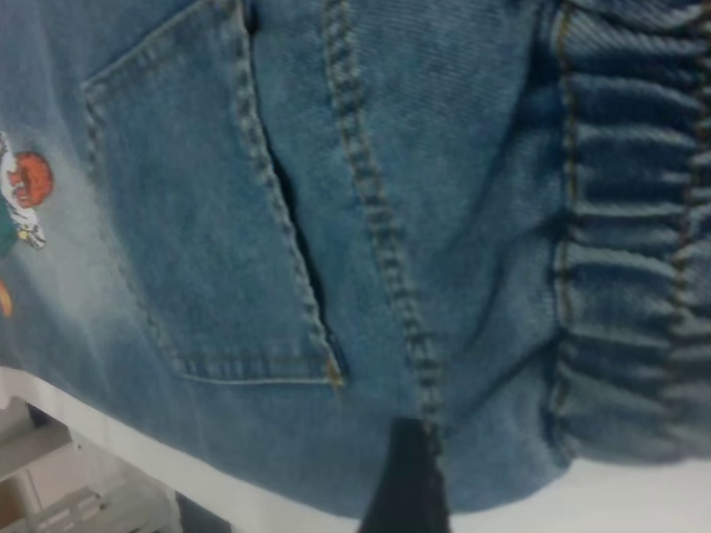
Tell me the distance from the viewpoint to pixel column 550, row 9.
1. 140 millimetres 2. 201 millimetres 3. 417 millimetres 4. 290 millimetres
1
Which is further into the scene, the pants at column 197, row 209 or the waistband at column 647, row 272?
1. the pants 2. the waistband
1
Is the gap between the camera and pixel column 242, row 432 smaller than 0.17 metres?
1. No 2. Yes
1
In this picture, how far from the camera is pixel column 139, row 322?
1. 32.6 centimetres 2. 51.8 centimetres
1
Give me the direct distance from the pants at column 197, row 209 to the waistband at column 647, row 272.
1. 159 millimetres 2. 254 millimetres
1
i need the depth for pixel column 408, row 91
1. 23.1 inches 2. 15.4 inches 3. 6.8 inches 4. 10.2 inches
3
